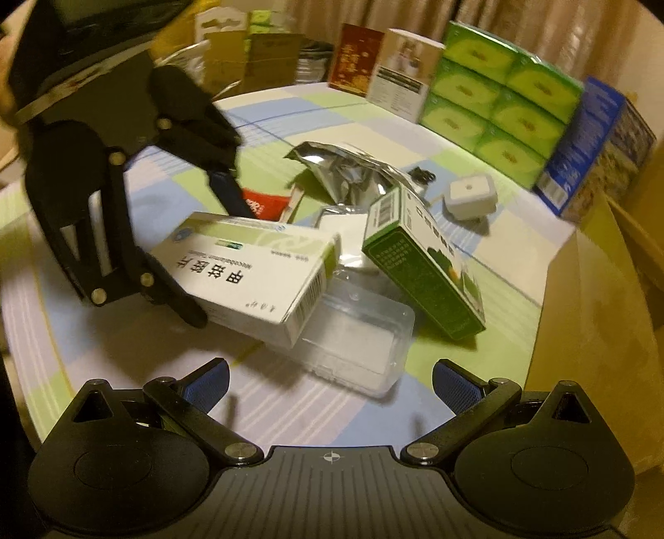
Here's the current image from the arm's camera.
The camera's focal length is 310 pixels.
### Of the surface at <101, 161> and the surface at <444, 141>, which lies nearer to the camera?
The surface at <101, 161>

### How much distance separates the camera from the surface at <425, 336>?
~22.4 cm

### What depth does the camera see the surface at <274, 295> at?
~15.1 cm

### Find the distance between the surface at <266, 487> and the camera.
~4.6 cm

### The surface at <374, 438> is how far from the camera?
~16.6 cm

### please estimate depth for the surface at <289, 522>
~3.8 cm

